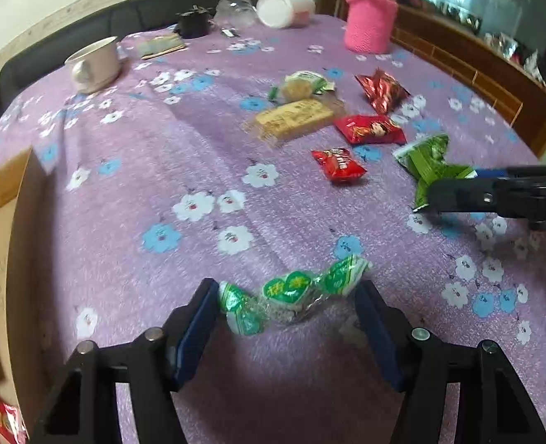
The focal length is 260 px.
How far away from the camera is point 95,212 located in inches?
5.86

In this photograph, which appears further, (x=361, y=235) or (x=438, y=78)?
(x=438, y=78)

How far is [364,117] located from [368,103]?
0.200 ft

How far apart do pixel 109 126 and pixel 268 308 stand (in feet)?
0.758

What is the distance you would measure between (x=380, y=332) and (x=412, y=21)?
3.735 feet

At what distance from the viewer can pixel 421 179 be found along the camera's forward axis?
0.520 feet

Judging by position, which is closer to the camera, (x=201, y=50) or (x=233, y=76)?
(x=233, y=76)

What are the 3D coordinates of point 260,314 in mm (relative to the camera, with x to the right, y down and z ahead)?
(-6, 41, 109)

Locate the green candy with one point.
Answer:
(292, 295)

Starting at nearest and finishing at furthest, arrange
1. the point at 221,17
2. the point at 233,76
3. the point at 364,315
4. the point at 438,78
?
the point at 364,315
the point at 233,76
the point at 438,78
the point at 221,17

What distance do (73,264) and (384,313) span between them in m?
0.175

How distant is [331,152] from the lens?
17.1 centimetres

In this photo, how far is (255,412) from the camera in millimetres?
90

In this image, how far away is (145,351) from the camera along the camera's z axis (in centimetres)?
6.4

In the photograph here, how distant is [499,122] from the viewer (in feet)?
0.810

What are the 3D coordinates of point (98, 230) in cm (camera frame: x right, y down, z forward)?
(-11.6, 0.6, 14.2)

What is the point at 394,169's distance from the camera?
0.592 feet

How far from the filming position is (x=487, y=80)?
21.14 inches
